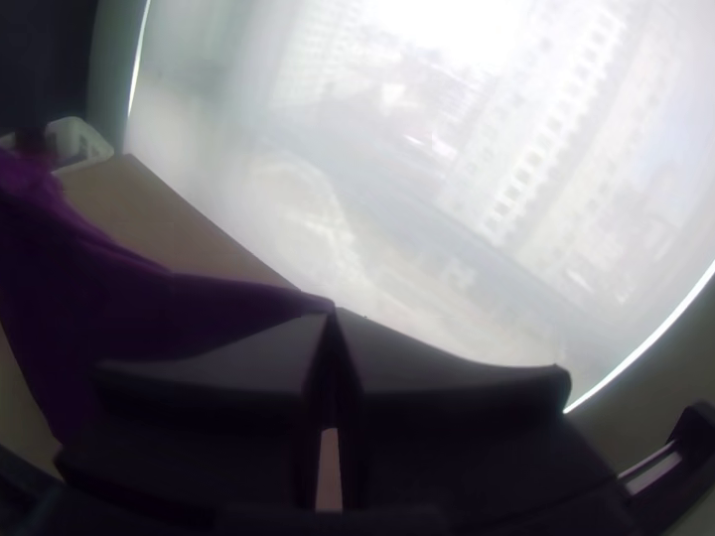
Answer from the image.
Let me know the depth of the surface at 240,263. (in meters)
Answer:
0.721
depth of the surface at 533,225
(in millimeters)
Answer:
664
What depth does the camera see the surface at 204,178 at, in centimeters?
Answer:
102.5
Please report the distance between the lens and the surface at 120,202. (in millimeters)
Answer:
677
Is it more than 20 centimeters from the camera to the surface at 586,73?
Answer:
yes
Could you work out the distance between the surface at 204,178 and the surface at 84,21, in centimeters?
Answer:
118.3
